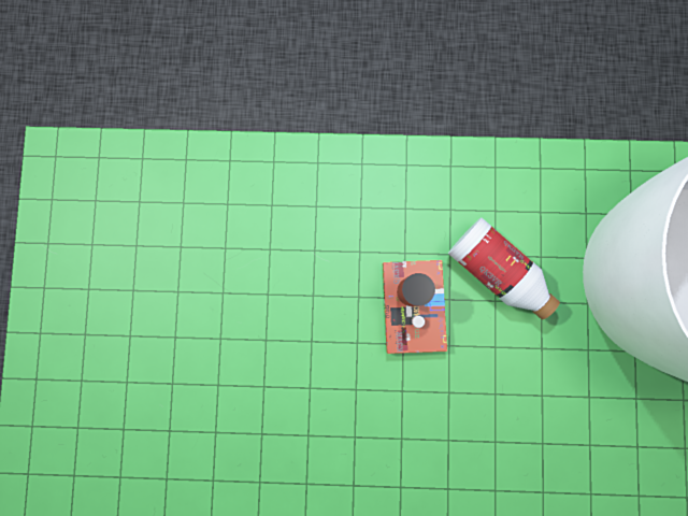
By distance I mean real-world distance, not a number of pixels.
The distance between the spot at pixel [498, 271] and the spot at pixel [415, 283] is 10 centimetres.
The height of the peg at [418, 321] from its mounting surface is 1 centimetre.
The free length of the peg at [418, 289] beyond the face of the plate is 7 centimetres.
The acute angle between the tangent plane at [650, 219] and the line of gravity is 1 deg.
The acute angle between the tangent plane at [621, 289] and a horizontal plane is 87 deg.
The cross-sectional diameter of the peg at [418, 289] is 4 centimetres.
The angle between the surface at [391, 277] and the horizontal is 0 deg.
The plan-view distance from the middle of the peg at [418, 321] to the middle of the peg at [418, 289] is 4 centimetres.
